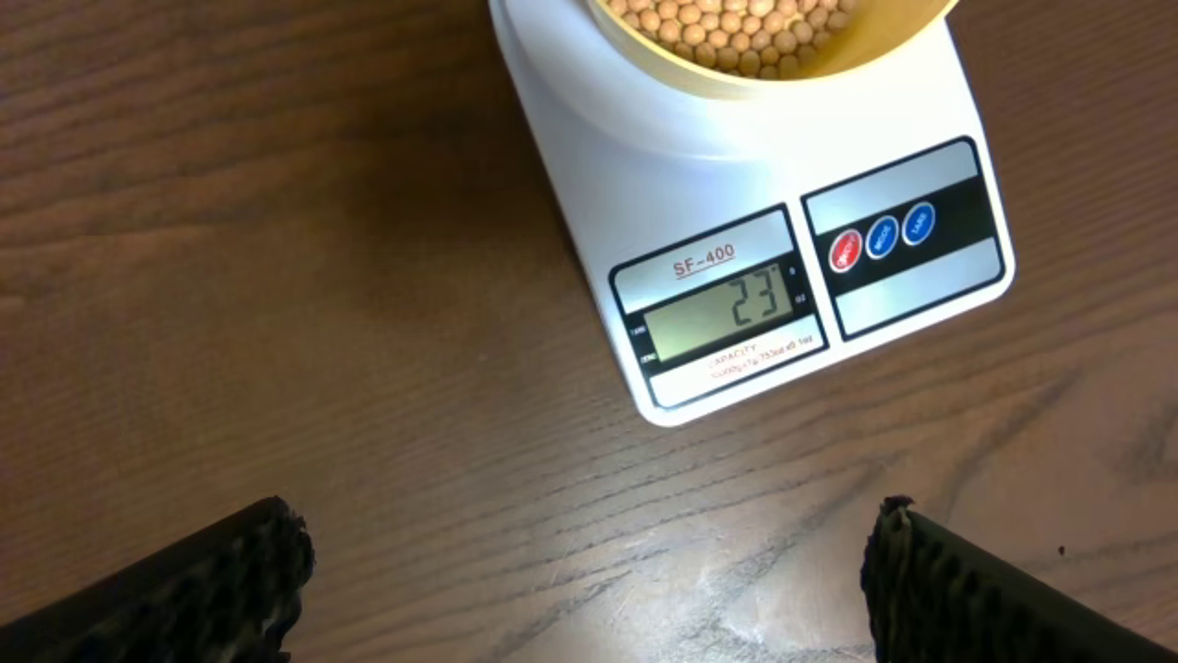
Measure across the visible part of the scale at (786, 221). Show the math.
Actual span ≈ 15.0 cm
Edges: (568, 218), (961, 71)
Span in the image = √((961 - 568)² + (218 - 71)²) = 420 px
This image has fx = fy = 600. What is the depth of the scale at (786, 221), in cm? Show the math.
Depth = focal length × actual span / span in the image = 600 × 15.0 / 420 = 21.4 cm
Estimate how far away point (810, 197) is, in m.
0.210
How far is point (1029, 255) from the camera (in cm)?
23.7
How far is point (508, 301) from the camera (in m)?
0.226
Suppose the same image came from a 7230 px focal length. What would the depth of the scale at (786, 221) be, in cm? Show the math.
Depth = focal length × actual span / span in the image = 7230 × 15.0 / 420 = 258.2 cm
